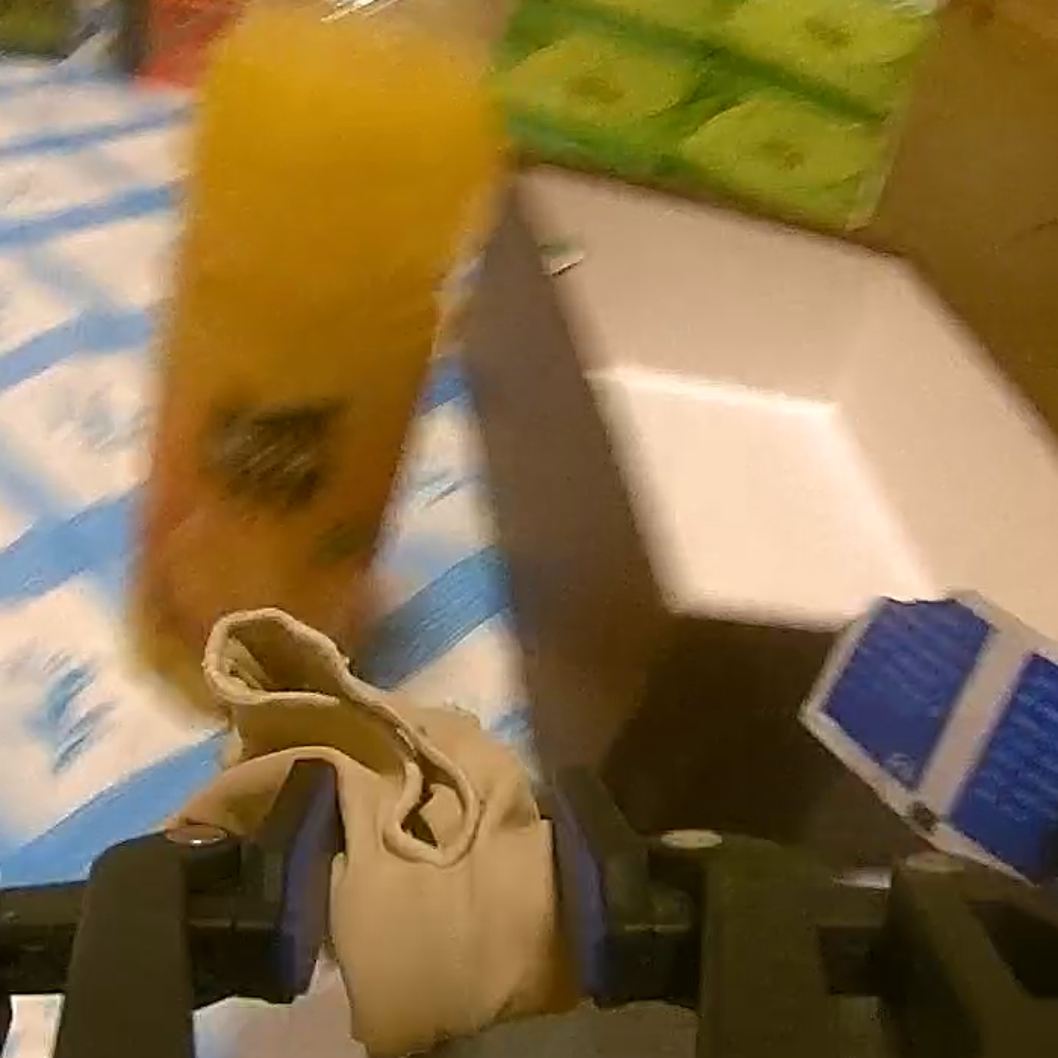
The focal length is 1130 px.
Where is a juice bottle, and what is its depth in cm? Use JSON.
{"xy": [348, 146], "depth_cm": 27.1}
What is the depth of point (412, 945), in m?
0.13
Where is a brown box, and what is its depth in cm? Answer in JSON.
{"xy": [745, 433], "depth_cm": 61.6}
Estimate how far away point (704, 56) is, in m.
0.68
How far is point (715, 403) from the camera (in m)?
0.64
